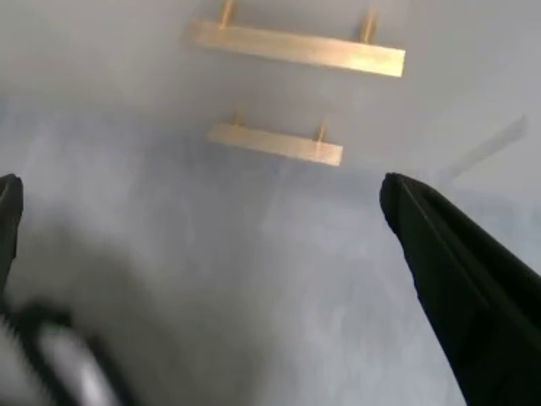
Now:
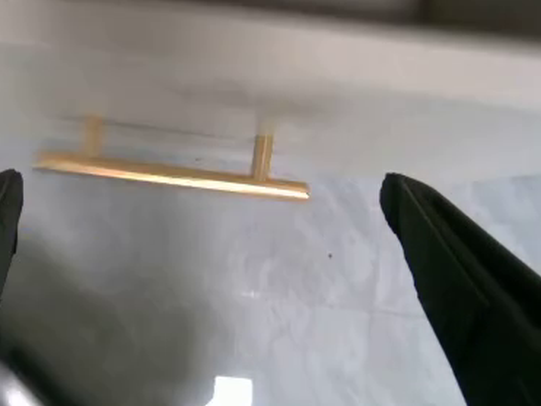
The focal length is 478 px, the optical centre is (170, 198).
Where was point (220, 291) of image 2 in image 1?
[290, 331]
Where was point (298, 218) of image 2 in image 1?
[377, 269]
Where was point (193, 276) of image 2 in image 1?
[264, 313]
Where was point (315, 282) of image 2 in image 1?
[391, 337]
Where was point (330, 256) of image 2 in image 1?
[408, 312]
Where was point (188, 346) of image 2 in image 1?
[252, 383]
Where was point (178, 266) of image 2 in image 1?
[251, 301]
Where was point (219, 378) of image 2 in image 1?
out of view
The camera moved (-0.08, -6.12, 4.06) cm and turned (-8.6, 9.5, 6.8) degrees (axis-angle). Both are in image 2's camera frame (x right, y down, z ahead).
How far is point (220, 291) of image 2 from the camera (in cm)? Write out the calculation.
In image 1: (290, 331)
Lens distortion: small
Corrected for the turn = (290, 331) rotated by (8.6, -9.5, -6.8) degrees = (216, 244)
Parallax in y = 244 − 291 = -47 px
Pixels from centre = 244 − 198 = 46 px
Depth = (focal length × move down − pixels from centre × move ahead) ÷ parallax = (478 × (-6.12) − 46 × 4.06) ÷ (-47) = (-2925.36 − 186.76) ÷ (-47) = -3112.12 ÷ (-47) = 66.2 cm
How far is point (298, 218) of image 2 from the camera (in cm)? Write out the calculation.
In image 1: (377, 269)
Lens distortion: small
Corrected for the turn = (377, 269) rotated by (8.6, -9.5, -6.8) degrees = (290, 176)
Parallax in y = 176 − 218 = -42 px
Pixels from centre = 176 − 198 = -22 px
Depth = (focal length × move down − pixels from centre × move ahead) ÷ parallax = (478 × (-6.12) − (-22) × 4.06) ÷ (-42) = (-2925.36 − (-89.32)) ÷ (-42) = -2836.04 ÷ (-42) = 67.5 cm
